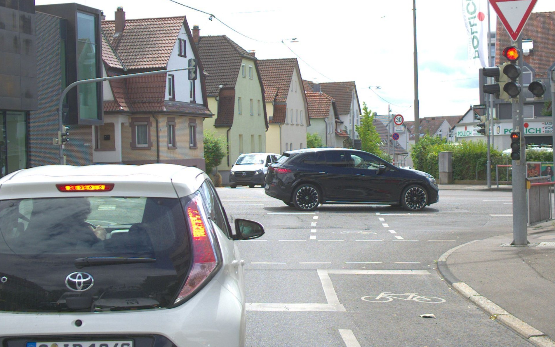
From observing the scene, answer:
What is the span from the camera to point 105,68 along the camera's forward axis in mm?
54306

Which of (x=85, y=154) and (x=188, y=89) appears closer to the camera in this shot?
(x=85, y=154)

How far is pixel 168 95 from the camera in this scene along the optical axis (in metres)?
61.9

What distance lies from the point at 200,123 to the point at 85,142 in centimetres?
1548

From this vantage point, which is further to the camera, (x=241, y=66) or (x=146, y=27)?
(x=241, y=66)

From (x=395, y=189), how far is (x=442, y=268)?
13.3 metres

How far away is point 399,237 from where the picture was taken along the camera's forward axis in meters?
19.6

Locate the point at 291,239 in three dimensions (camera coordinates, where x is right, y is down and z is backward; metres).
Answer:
(0.25, 1.21, -18.52)

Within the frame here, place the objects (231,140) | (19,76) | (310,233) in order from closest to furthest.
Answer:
(310,233) → (19,76) → (231,140)

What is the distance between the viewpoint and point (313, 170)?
88.0 feet

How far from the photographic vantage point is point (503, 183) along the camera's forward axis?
149 feet

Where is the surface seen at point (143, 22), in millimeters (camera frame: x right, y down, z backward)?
(-8881, -9914, -66230)

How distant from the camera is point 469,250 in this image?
629 inches

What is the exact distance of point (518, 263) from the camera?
13.6m

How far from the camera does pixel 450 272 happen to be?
13102 mm

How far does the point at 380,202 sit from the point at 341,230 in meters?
6.13

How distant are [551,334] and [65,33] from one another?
4479 centimetres

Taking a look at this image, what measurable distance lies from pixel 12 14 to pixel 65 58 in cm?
613

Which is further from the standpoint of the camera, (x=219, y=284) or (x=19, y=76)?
(x=19, y=76)

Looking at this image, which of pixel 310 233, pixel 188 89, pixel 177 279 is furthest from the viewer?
pixel 188 89

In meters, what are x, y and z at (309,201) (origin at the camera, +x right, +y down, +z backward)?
(0.85, 0.74, -26.73)

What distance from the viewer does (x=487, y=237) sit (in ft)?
63.8

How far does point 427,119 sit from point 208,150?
1737 centimetres
